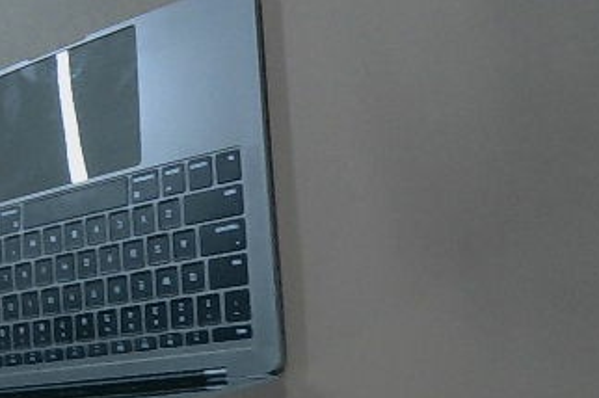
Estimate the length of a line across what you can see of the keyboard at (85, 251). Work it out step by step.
True size ≈ 10.3 cm
Endpoints: (78, 189), (99, 358)
Size in the image = √((99 - 78)² + (358 - 189)²) = 170 px
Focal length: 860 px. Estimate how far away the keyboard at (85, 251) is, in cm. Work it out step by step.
Depth = focal length · true size / size in the image = 860 · 10.3 / 170 = 52.1 cm
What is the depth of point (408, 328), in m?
0.402
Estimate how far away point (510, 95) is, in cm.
38.3
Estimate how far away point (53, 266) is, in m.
0.524
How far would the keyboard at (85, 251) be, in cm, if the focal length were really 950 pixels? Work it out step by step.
Depth = focal length · true size / size in the image = 950 · 10.3 / 170 = 57.6 cm
